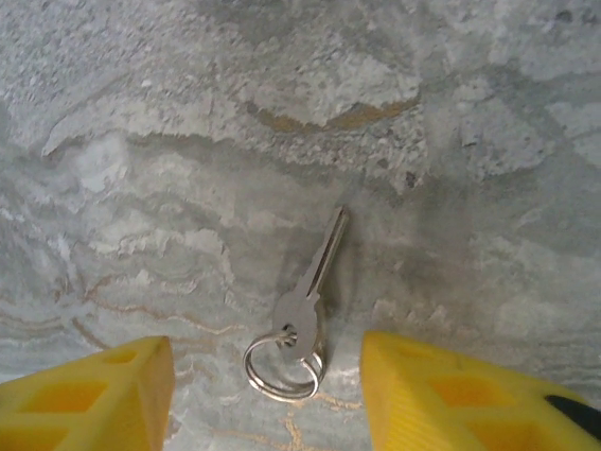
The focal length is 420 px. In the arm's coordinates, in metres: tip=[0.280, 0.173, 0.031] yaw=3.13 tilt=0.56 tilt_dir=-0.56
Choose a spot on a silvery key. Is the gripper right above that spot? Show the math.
Silvery key: pixel (311, 288)
Where the gripper would land: (295, 326)
Offset right in the picture ≈ 0.004 m
Offset up in the picture ≈ 0.010 m
Picture right, in the arm's axes = (cos(yaw), sin(yaw)) = (cos(3.13), sin(3.13)) = (-1.000, 0.012)
Picture up, in the arm's axes = (-sin(yaw), cos(yaw)) = (-0.012, -1.000)
Move = offset right × picture right + offset up × picture up = 0.004 × (-1.000, 0.012) + 0.010 × (-0.012, -1.000) = (-0.004, -0.010) m
New position = tip + move = (0.280, 0.173) + (-0.004, -0.010) = (0.276, 0.163) m
Length of the move = √((-0.004)² + (-0.010)²) = 0.011 m
Lined up (within 0.02 m)? 0.011 < 0.02, so yes
